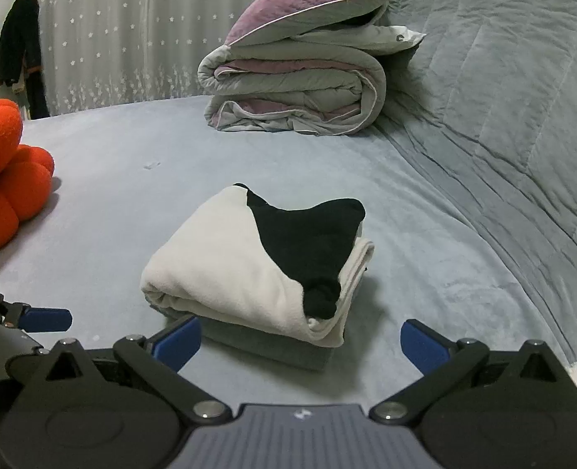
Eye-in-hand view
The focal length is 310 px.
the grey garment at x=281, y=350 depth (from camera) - 9.6 in
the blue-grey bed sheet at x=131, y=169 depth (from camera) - 22.2 in
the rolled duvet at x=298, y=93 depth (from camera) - 29.0 in
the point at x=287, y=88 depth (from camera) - 28.3 in
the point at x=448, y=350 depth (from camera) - 3.3 in
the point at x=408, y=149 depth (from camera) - 25.4 in
